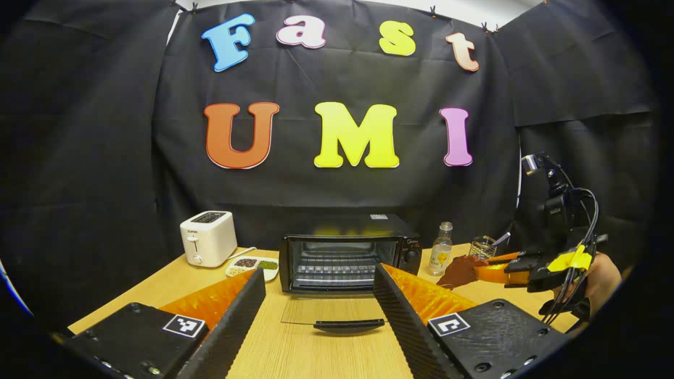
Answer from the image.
**What is the distance between the camera and the white toaster located at (208, 238) in centimeters?**
Roughly 58.1 cm.

**Please verify whether the lens is less than 30 cm from the point at (344, 3). (yes/no)**
No.

**how far is it the point at (494, 164) to the white toaster located at (208, 238)
Answer in centimeters.**
Approximately 119.9 cm.

**The point at (472, 222) or the electric oven located at (350, 253), which one's closer?**
The electric oven located at (350, 253) is the nearer one.

**How do the point at (420, 282) and the point at (357, 113) compare, which is closer to the camera?**
Going with the point at (420, 282).

**For the log: distance between the electric oven located at (350, 253) and the point at (420, 282) in centimeters?**
roughly 61.3 cm

**How far is the point at (494, 164) from where the picture was taken in centimeters?**
Roughly 91.5 cm from the viewpoint.

**Checking: how far is the point at (262, 48) from my camera right now in centimeters?**
Approximately 78.3 cm.

